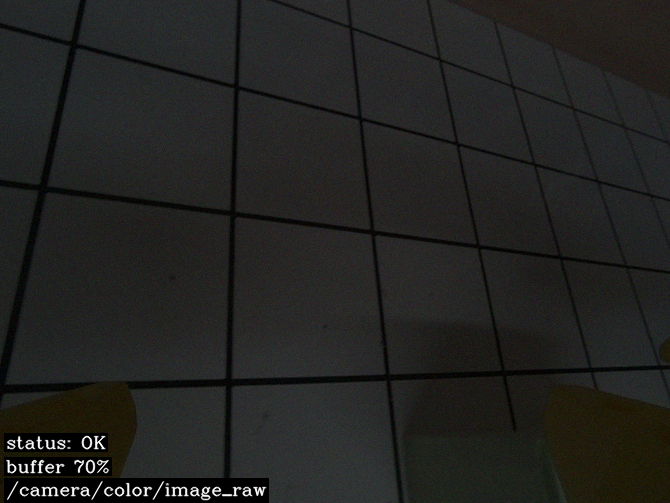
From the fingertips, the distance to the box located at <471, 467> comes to 15.5 cm.
